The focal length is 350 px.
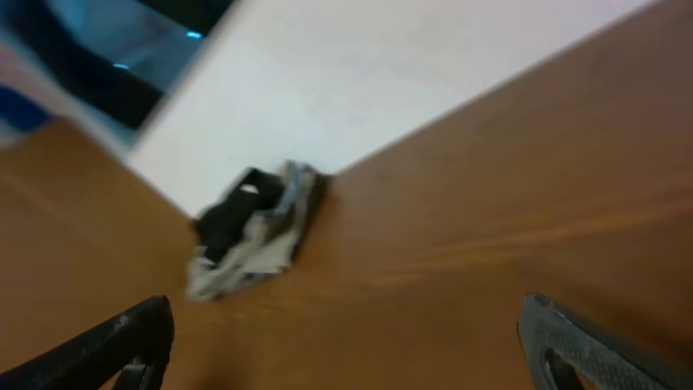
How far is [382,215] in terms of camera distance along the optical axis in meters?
0.515

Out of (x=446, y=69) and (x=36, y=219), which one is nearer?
(x=446, y=69)

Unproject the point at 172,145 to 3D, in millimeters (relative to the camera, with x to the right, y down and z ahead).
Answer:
(-450, -126, 925)

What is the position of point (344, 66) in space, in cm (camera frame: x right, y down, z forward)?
(0.3, -22.2, 61.6)

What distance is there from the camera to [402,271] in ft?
1.294

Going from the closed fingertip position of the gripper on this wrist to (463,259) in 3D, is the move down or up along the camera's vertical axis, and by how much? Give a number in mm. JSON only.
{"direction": "down", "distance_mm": 30}

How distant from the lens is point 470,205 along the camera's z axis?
0.395 meters

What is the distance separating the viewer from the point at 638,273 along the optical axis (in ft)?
0.747

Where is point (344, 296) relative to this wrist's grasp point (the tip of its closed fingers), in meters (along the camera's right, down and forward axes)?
(0.002, 0.093, 0.341)

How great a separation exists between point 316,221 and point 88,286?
2.004ft

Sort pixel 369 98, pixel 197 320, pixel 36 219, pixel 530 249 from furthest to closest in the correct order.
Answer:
1. pixel 36 219
2. pixel 197 320
3. pixel 369 98
4. pixel 530 249

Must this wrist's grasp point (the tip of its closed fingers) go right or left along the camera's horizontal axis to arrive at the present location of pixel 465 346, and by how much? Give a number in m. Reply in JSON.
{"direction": "right", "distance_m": 0.096}

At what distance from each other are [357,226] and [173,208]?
758 millimetres

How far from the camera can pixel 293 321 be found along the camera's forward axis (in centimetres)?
47.6

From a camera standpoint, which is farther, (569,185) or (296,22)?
(296,22)

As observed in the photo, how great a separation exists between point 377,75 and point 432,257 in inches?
14.11

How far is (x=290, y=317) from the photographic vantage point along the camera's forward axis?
1.591 feet

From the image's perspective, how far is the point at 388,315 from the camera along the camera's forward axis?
36.0 cm

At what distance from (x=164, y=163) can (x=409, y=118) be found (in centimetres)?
71.6

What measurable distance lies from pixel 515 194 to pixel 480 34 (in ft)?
0.921

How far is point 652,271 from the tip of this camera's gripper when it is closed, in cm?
23.7

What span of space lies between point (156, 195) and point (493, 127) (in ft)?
3.194

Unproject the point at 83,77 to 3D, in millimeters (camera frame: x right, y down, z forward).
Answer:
(-643, -287, 862)

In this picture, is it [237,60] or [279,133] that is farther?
[279,133]

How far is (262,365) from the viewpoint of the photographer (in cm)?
45.0

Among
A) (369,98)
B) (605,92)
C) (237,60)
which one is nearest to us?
(605,92)

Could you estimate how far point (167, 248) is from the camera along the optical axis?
100.6 cm
